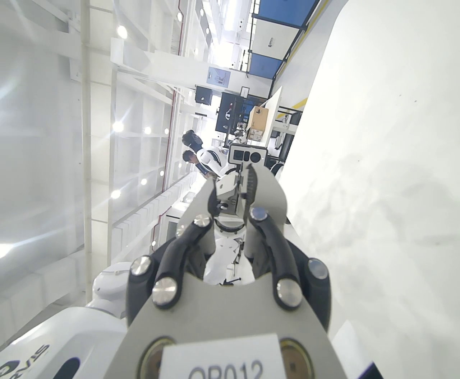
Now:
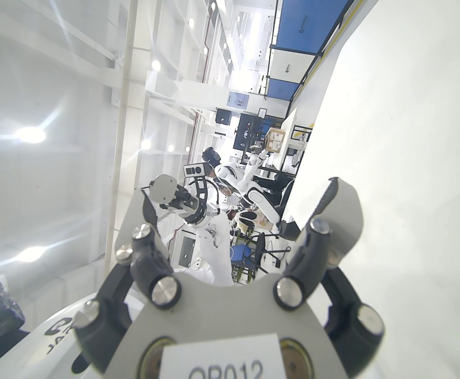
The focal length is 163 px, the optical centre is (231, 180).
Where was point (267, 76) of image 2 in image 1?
[249, 50]
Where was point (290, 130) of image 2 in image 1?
[274, 111]
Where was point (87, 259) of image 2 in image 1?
[65, 251]
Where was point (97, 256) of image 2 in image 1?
[76, 248]
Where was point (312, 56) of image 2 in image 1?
[296, 30]
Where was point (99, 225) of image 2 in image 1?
[73, 217]
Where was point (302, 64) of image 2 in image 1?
[286, 38]
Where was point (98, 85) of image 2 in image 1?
[50, 54]
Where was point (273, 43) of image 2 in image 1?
[255, 12]
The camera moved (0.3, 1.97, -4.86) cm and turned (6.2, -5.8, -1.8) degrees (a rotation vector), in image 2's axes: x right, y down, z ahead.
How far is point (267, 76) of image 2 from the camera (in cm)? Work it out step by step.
Same point in image 1: (249, 50)
Lens distortion: small
Without the rotation = (249, 50) rotated by (-6.2, 5.8, 1.8) degrees = (268, 76)
Disparity in x = 268 - 267 = 1 px, too small to triangulate
Estimated depth ≈ 436.1 cm
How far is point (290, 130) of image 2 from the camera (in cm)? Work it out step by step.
Same point in image 1: (274, 111)
Lens distortion: small
Without the rotation = (274, 111) rotated by (-6.2, 5.8, 1.8) degrees = (292, 131)
Disparity in x = 292 - 290 = 2 px, too small to triangulate
Estimated depth ≈ 158.9 cm
